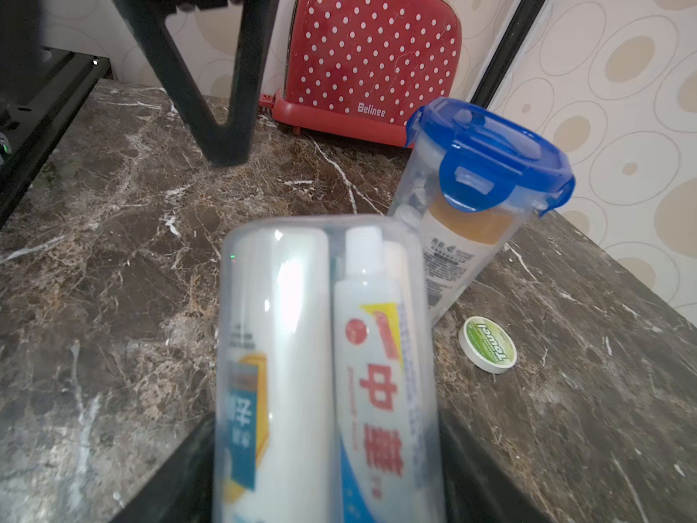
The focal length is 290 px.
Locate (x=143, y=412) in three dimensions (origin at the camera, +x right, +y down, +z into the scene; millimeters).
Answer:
(-110, 76, 150)

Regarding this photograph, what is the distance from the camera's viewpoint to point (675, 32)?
0.44 m

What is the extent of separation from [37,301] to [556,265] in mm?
520

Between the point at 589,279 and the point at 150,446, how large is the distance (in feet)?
1.60

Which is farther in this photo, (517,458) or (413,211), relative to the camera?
(517,458)

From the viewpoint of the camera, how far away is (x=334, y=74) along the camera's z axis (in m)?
0.40

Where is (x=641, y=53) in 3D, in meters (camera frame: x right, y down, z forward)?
(0.442, -0.294, 0.471)

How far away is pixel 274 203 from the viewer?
30.8 cm

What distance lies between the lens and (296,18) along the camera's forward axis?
368 mm

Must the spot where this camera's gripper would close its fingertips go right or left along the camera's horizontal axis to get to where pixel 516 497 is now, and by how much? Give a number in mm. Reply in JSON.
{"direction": "right", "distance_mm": 36}

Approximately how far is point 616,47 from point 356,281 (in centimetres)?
68.2

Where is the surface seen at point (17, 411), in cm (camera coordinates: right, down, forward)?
(-16.4, 6.9, 13.4)

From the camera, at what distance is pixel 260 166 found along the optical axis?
35.0 centimetres

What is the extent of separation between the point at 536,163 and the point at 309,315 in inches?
5.31

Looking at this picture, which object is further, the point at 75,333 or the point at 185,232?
the point at 185,232

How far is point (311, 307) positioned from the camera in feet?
0.23

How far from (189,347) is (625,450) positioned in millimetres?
323

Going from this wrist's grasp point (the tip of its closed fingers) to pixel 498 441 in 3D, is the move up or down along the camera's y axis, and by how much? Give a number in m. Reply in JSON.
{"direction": "down", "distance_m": 0.063}

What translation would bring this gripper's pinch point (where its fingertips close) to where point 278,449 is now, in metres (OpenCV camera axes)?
(-0.010, -0.012, -0.032)

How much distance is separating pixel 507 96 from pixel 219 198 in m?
0.67

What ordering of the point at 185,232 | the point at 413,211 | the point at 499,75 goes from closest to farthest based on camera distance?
the point at 413,211
the point at 185,232
the point at 499,75

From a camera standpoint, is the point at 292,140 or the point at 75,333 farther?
the point at 292,140

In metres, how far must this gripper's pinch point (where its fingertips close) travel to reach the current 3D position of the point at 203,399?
0.11

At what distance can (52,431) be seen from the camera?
0.13 meters

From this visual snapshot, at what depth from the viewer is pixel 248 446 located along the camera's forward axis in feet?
0.22

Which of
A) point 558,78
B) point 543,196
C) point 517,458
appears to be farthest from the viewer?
point 558,78

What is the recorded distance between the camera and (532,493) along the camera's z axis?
0.619 ft
